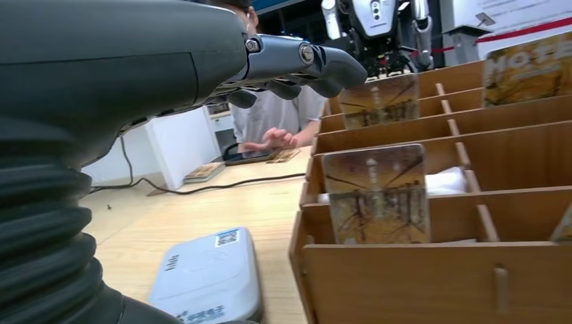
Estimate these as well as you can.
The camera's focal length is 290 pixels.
The camera depth at point column 544, row 204 is 144 millimetres.
Point column 416, row 238 and point column 438, row 248 differ in depth, and the closer of them is point column 438, row 248.
The distance from the camera to point column 476, row 260 is 137 millimetres.
Looking through the camera, point column 504, row 249 is about 130 millimetres away.
The camera is separated from point column 353, row 285 by 164 millimetres.
The camera depth at point column 430, row 268 is 146 millimetres.
